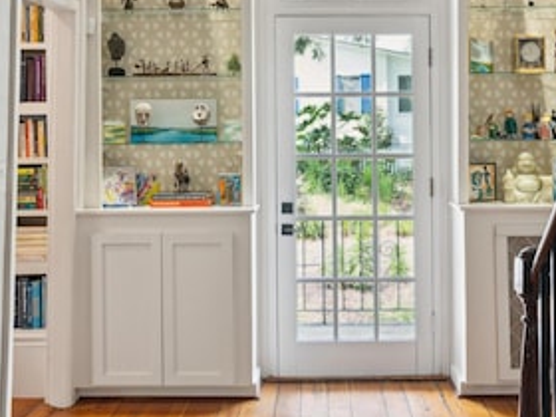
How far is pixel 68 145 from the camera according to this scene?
3.97m

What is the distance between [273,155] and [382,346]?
1208 mm

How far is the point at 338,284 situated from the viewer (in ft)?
14.4

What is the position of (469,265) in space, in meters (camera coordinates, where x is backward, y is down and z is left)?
(-4.04, 0.29, -0.98)

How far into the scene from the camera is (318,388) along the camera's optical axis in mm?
4280

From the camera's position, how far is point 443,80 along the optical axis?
4263 mm

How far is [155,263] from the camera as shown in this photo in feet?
13.3

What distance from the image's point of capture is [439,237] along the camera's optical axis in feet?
14.3

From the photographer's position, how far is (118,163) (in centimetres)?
426

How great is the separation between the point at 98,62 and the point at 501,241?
7.43ft

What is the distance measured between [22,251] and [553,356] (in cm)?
294

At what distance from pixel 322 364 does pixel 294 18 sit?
1898 millimetres

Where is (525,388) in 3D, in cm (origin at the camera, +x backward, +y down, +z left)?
(-227, 51, -71)

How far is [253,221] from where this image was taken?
4.07 metres

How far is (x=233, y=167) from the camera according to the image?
4.25 metres

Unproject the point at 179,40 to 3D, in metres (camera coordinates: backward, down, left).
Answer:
(-4.22, -0.89, 0.52)

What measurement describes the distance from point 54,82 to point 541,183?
255 centimetres

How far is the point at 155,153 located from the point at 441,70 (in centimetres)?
161
